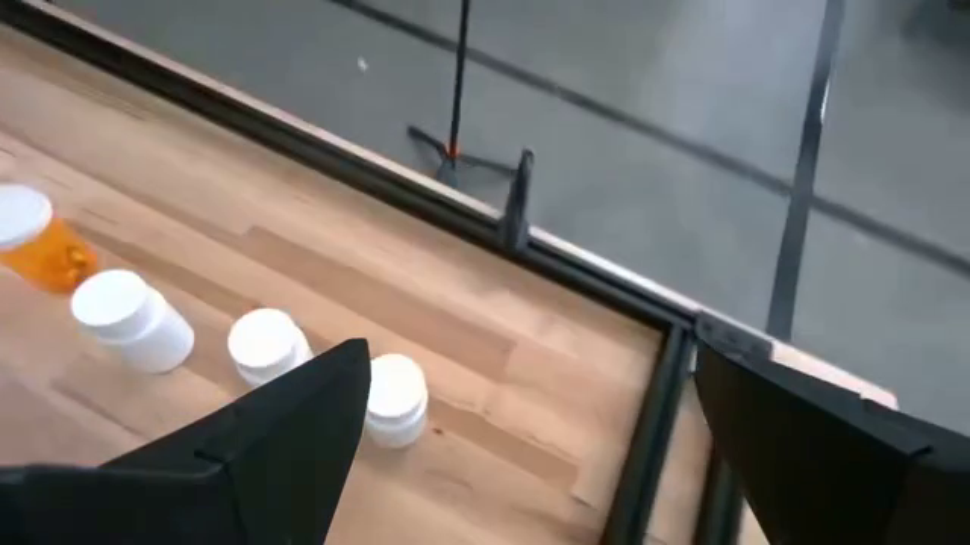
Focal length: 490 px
Suppose the photo is turned upside down. Does the white cap located at (25,203) end up nearer the bottom than the white bottle located at (123,311)?
Answer: yes
Which edge of the image, right or left, is the gripper closer to than the white cap located at (25,203) is?
Answer: right
Which is nearer to bumping into the bottom border of the picture: the white bottle located at (123,311) or the white cap located at (25,203)?
Answer: the white bottle
